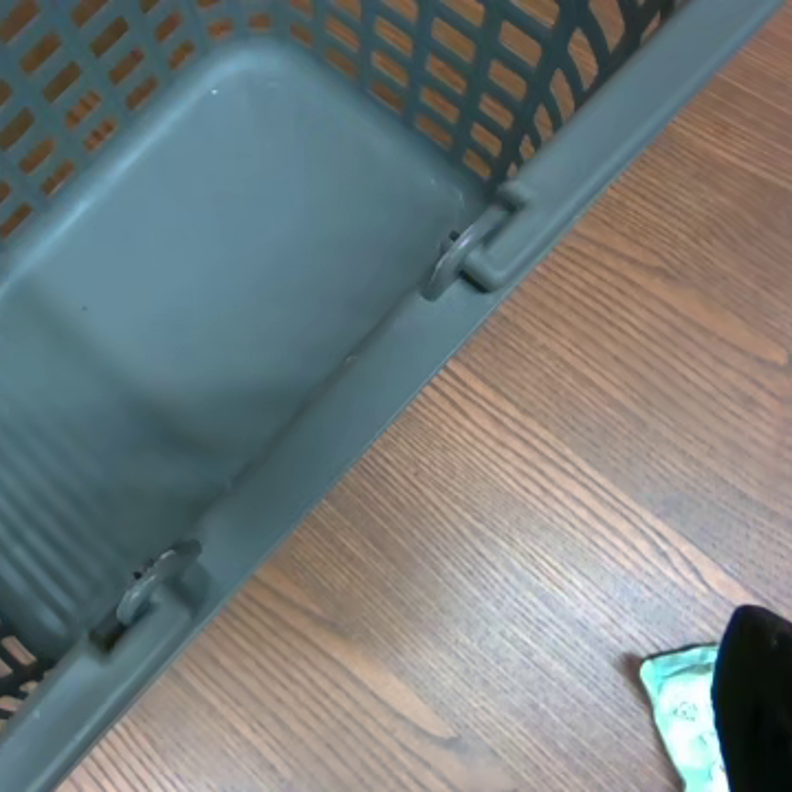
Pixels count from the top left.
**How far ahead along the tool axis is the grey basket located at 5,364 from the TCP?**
33.4 centimetres

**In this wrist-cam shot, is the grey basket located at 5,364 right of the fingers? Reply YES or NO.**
NO

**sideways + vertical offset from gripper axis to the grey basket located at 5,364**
left by 17.9 centimetres / down by 10.2 centimetres

